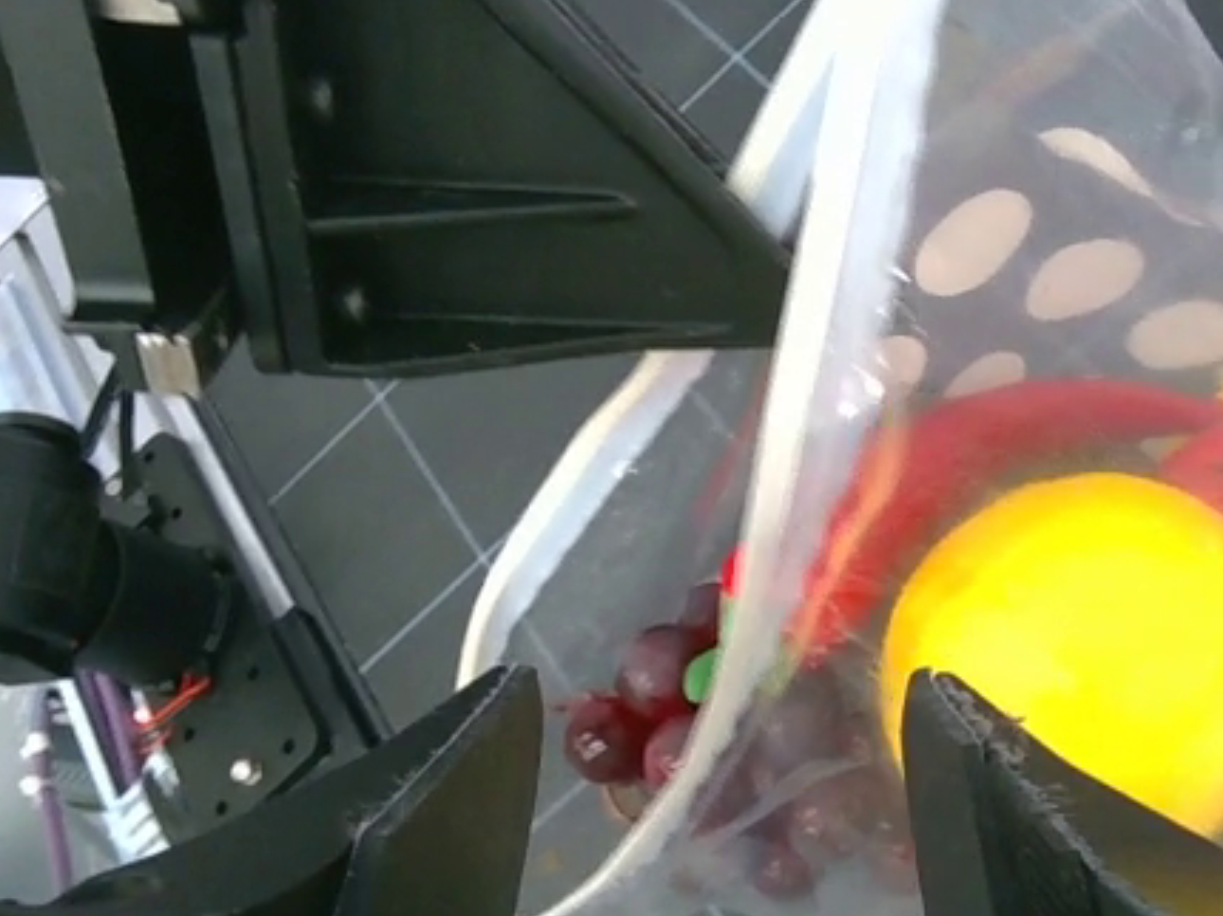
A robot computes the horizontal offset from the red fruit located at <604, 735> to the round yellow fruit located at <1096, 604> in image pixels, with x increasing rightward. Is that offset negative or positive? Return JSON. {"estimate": "positive"}
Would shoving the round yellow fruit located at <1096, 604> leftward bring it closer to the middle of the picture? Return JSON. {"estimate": "yes"}
